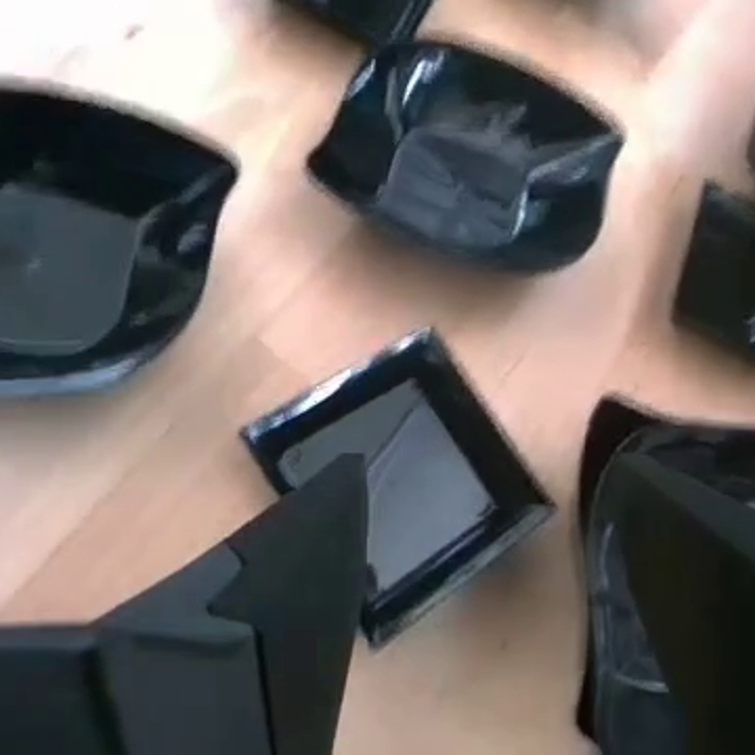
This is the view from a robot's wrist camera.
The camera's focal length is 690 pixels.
From the end effector fingertips to the glossy square plate at (397, 412) it is 88 mm.
